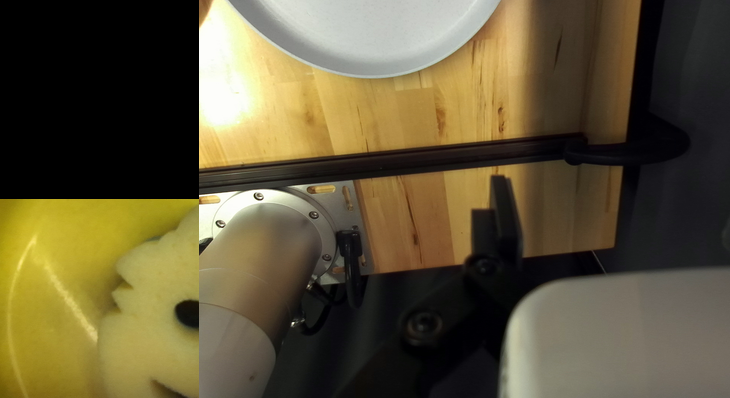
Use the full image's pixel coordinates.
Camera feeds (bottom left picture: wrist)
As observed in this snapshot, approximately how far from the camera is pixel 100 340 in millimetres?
164

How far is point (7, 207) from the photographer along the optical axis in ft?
0.62

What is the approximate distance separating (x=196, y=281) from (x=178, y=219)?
0.05 m

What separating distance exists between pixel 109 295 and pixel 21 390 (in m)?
0.07

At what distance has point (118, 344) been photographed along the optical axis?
160 mm

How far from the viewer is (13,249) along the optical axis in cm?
19.6

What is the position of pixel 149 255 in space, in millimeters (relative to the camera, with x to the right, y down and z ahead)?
(18, -15, 149)

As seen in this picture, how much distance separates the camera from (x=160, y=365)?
15.7 cm

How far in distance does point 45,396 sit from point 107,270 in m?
0.07

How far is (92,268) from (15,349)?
0.06 metres

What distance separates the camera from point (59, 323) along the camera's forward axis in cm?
20.3

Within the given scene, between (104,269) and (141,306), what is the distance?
46mm

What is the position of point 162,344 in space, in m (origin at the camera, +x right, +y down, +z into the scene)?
(0.023, 0.017, 0.155)

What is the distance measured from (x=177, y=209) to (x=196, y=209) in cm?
4.3

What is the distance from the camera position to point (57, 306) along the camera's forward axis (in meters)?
0.20

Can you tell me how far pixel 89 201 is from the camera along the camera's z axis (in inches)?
7.47

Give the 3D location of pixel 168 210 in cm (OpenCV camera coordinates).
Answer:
(3.1, -3.8, 18.7)

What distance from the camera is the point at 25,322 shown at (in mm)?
204
